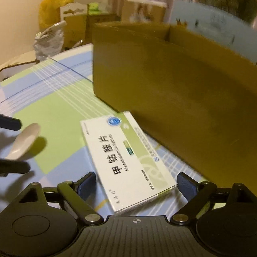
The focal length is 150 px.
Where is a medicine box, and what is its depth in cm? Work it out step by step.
Position in the image: (127, 158)
Endpoints: (95, 169), (151, 144)
Apparent size = √((151 - 95)² + (169 - 144)²) = 61 px
Real size ≈ 6.6 cm
Distance from the camera = focal length · real size / apparent size = 150 · 6.6 / 61 = 16.2 cm
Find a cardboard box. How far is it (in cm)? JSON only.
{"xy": [197, 104], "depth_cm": 13.1}
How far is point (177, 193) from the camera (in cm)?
16.0
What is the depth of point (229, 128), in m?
0.120
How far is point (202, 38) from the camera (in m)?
0.238
